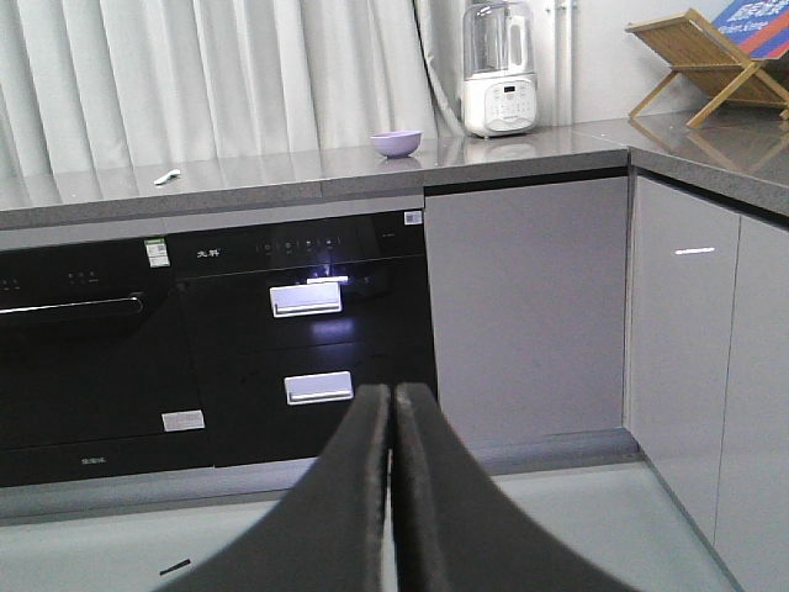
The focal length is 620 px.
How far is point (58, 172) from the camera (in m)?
2.00
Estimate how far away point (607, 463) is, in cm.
166.1
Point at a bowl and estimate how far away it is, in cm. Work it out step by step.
Pixel: (396, 144)
Edges: (372, 144), (418, 144)
Apparent span = 418 − 372 = 46 px
Physical span ≈ 11.7 cm
Depth = focal length × physical span / apparent span = 620 × 11.7 / 46 = 157.7 cm
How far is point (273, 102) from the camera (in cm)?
195.0
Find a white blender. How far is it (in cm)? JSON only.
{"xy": [499, 77], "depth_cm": 167.3}
